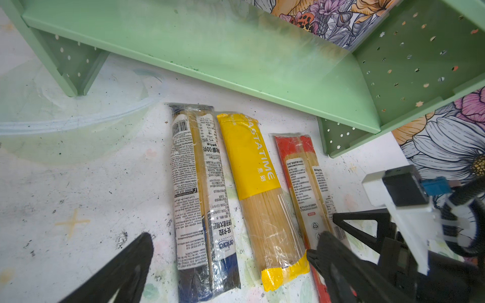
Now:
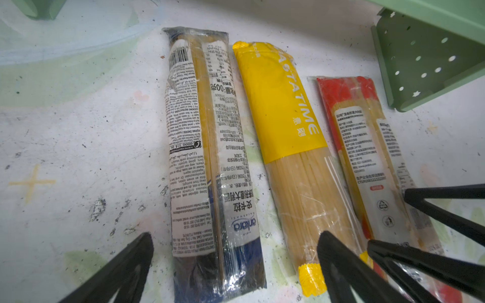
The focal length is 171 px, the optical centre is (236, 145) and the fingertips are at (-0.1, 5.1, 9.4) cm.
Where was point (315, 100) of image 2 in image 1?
[274, 150]
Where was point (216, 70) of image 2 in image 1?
[206, 136]
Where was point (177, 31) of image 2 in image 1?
[179, 107]
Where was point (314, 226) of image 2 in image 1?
[271, 242]
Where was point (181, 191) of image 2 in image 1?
[184, 223]
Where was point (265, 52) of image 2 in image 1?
[239, 121]
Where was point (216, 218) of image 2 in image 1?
[207, 241]
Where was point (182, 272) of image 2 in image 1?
[185, 279]
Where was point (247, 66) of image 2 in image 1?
[227, 131]
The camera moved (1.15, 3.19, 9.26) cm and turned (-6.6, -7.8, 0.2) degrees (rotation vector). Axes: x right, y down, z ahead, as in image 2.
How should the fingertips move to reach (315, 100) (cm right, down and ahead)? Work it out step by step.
Match in image 1: (274, 150)
Lens distortion: small, but non-square pixels can throw off triangulation
Depth ~ 25.0 cm
Right of the camera ~ 11.6 cm
Down from the camera ~ -6.3 cm
Offset = (right, down, depth) - fingertips = (11.6, -6.3, 25.0) - (-0.1, 5.1, 9.4) = (11.7, -11.4, 15.6) cm
Is that point where the fingertips would close? no
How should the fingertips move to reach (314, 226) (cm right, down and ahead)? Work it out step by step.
Match in image 1: (271, 242)
Lens distortion: small
Corrected for the turn = (271, 242) rotated by (6.6, 7.8, -0.2) degrees = (294, 220)
Shift in x = 294 - 314 = -20 px
Pixels from centre = 294 - 236 = 58 px
Depth = (focal length * move right - pixels from centre * move ahead) / shift = (171 * 1.15 - 58 * 9.26) / (-20) = (196.65 - 537.08) / (-20) = -340.43 / (-20) = 17.0 cm
Right of the camera ~ 7.8 cm
Down from the camera ~ 7.5 cm
Offset = (right, down, depth) - fingertips = (7.8, 7.5, 17.0) - (-0.1, 5.1, 9.4) = (7.9, 2.4, 7.6) cm
Is that point where the fingertips would close? no
